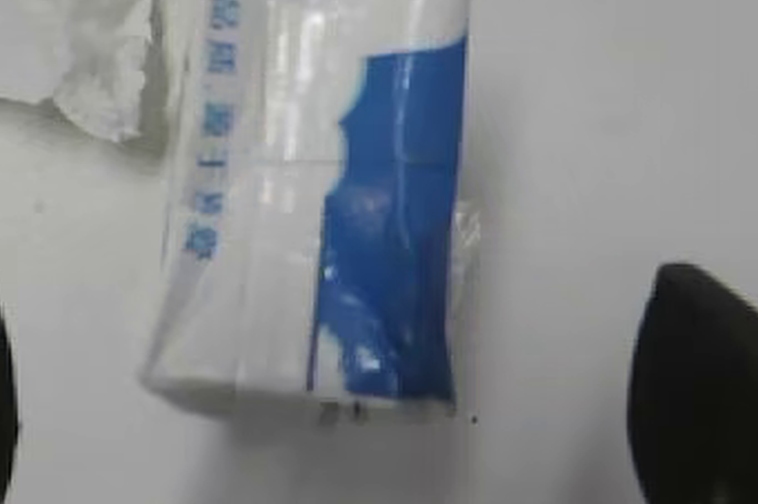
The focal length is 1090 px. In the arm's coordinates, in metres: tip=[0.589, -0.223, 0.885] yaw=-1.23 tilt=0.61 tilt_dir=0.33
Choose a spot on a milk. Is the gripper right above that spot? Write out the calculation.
Milk: at (314, 178)
Spot straight below the gripper: (332, 365)
Gap right in the picture ≈ -0.002 m
Gap up in the picture ≈ 0.020 m
Picture right, in the arm's axes = (cos(yaw), sin(yaw)) = (cos(-1.23), sin(-1.23)) = (0.334, -0.942)
Picture up, in the arm's axes = (-sin(yaw), cos(yaw)) = (0.942, 0.334)
Move = gap right × picture right + gap up × picture up = -0.002 × (0.334, -0.942) + 0.020 × (0.942, 0.334) = (0.018, 0.009) m
Target = tip + move = (0.589, -0.223) + (0.018, 0.009) = (0.607, -0.214) m
Length of the move = √(0.018² + 0.009²) = 0.02012 m
Lined up (within 0.02 m)? 0.02012 ≥ 0.02, so no
